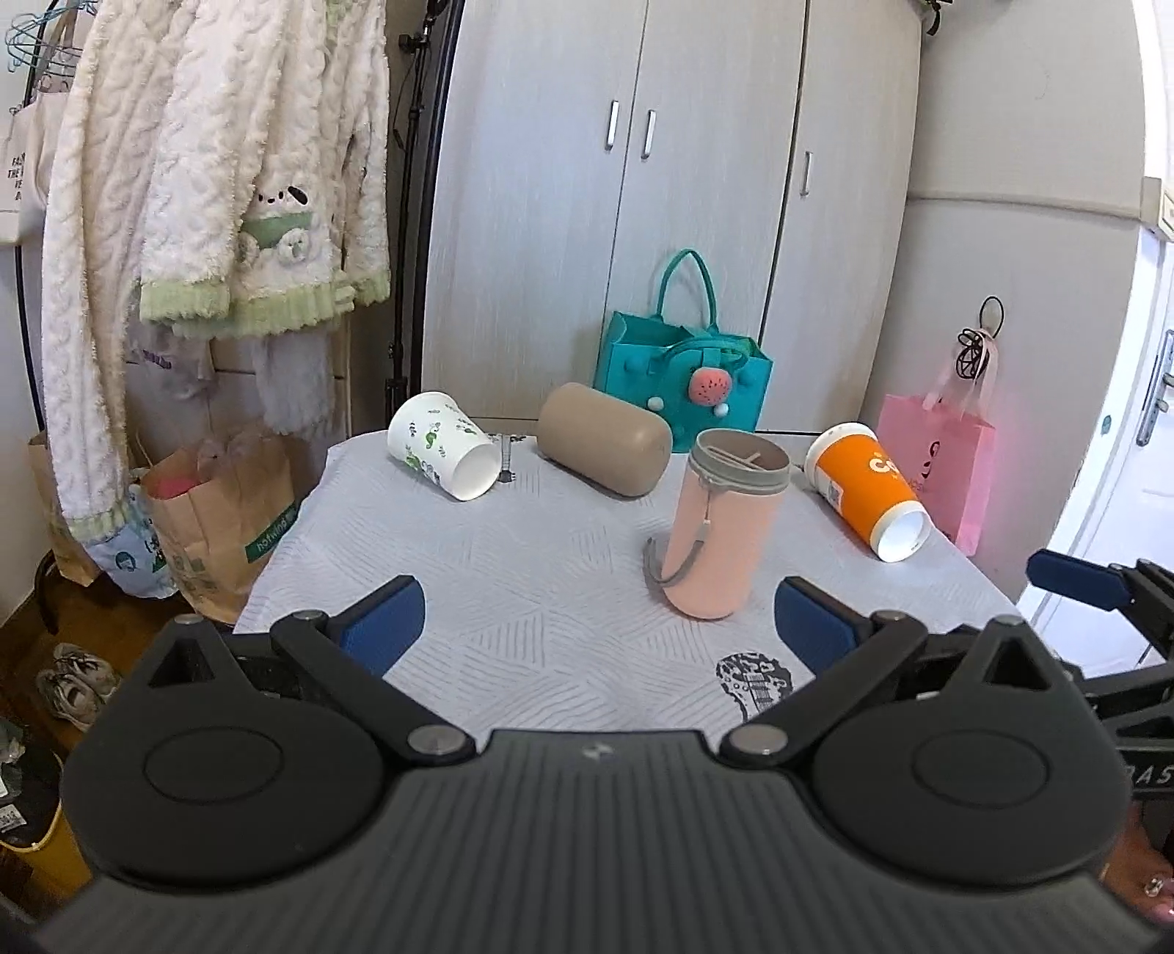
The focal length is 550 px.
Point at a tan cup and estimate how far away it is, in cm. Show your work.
Pixel: (606, 439)
Edge pixels: (540, 411), (665, 469)
Apparent size = √((665 - 540)² + (469 - 411)²) = 138 px
Actual size ≈ 12.2 cm
Depth = focal length × actual size / apparent size = 550 × 12.2 / 138 = 48.6 cm
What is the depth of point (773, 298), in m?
1.097
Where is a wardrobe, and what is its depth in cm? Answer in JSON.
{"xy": [661, 184], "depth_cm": 95.1}
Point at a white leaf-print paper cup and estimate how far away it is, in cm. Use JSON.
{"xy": [445, 456], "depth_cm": 40.7}
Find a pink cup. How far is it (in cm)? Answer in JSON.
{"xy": [716, 533], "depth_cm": 30.3}
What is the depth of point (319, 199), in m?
0.607
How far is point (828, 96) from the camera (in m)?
0.918
